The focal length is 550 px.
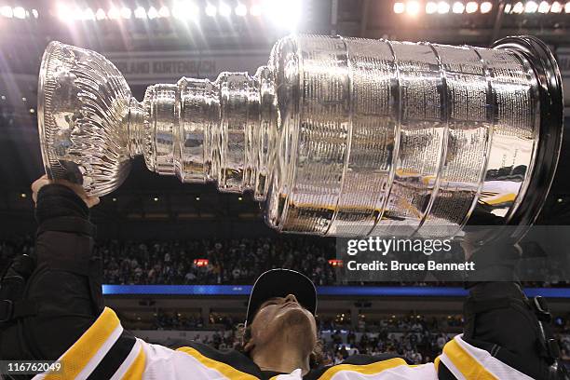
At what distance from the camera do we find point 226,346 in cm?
862

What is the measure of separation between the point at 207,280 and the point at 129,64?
4956 millimetres

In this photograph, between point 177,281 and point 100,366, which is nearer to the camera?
point 100,366

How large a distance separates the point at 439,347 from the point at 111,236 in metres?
7.56

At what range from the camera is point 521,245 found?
760 millimetres

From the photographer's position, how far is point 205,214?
1243 centimetres

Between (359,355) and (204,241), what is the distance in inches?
432

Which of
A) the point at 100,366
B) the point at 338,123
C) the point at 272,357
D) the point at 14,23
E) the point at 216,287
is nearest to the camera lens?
the point at 338,123

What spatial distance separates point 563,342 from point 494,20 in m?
5.06

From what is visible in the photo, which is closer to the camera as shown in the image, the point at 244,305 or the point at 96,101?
the point at 96,101

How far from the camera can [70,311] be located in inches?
30.7

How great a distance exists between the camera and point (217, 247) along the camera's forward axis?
37.9 ft

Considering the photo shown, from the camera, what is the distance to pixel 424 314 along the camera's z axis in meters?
10.3

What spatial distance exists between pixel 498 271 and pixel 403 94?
33 cm

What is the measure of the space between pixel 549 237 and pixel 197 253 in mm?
10624

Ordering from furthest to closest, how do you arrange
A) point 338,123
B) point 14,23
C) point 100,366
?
point 14,23, point 100,366, point 338,123

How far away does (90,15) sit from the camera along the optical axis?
20.1 ft

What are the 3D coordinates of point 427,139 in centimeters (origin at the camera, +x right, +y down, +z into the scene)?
(16, -6, 62)

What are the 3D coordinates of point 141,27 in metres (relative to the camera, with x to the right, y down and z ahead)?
(-1.64, -1.85, 6.32)

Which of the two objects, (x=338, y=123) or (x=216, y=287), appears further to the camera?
(x=216, y=287)

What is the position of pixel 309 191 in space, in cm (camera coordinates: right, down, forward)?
(3, 0, 64)

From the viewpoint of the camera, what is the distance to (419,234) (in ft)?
2.28

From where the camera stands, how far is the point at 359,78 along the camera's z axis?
25.0 inches
